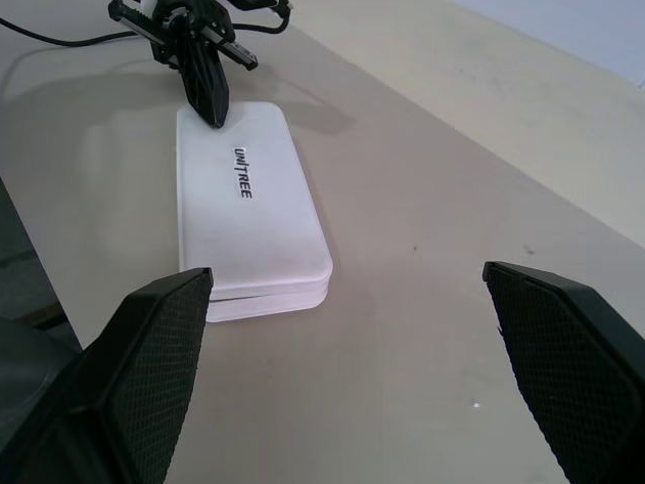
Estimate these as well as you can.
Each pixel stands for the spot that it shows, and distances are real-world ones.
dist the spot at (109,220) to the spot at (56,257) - 4.1 cm
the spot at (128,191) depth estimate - 29.0 cm
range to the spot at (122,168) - 30.5 cm
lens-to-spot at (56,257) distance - 24.5 cm
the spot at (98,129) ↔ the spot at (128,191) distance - 8.3 cm
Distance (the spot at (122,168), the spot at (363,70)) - 31.8 cm
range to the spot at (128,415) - 5.8 cm
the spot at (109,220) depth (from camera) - 27.1 cm
